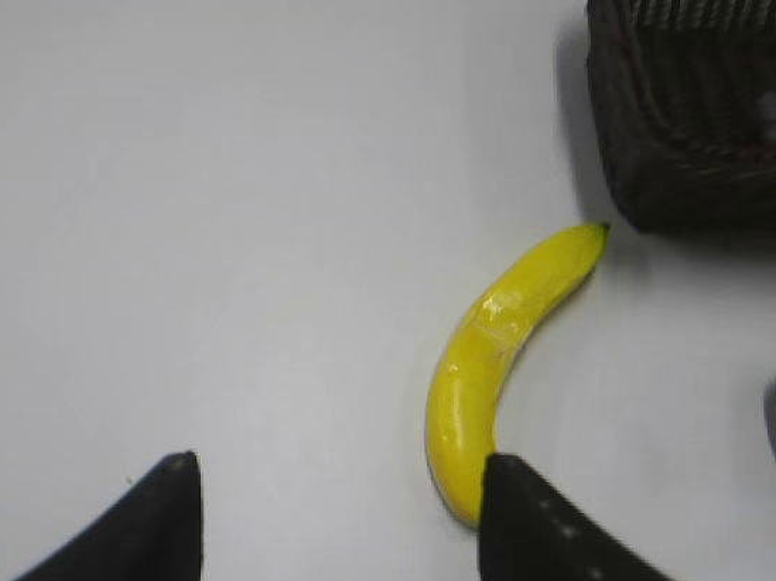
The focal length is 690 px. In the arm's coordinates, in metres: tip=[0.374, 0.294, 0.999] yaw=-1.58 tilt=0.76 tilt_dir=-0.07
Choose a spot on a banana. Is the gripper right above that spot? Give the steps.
Banana: at (495, 328)
Going straight down, the gripper lands at: (303, 577)
Offset right in the image ≈ 0.100 m
Offset up in the image ≈ 0.125 m
Image right, in the arm's axes = (cos(yaw), sin(yaw)) = (cos(-1.58), sin(-1.58)) = (-0.009, -1.000)
Image up, in the arm's axes = (-sin(yaw), cos(yaw)) = (1.000, -0.009)
Move = offset right × image right + offset up × image up = 0.100 × (-0.009, -1.000) + 0.125 × (1.000, -0.009) = (0.124, -0.101) m
Target = tip + move = (0.374, 0.294) + (0.124, -0.101) = (0.498, 0.193) m
Distance to move = √(0.124² + (-0.101)²) = 0.160 m
Lined up (within 0.02 m)? 0.160 ≥ 0.02, so no
